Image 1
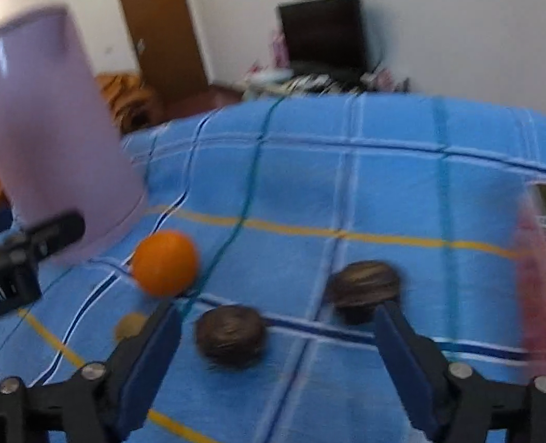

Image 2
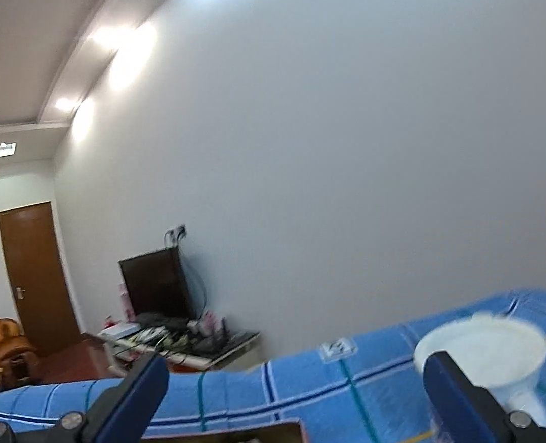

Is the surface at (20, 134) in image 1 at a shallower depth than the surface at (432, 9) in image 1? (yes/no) Yes
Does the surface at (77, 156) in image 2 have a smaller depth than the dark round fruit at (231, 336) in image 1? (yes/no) No
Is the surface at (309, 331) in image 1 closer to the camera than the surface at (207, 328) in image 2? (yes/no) Yes
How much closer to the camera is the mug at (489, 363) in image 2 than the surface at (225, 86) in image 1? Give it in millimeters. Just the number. 3764
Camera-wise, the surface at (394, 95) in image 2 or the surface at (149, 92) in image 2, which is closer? surface at (394, 95) in image 2
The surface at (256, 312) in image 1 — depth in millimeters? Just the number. 162
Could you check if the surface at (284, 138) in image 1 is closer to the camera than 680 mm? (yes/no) Yes
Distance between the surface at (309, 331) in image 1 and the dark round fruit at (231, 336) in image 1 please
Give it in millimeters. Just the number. 45
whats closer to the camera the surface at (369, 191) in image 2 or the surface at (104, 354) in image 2 surface at (369, 191) in image 2
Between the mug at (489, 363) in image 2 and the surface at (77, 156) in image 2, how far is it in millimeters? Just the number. 3780
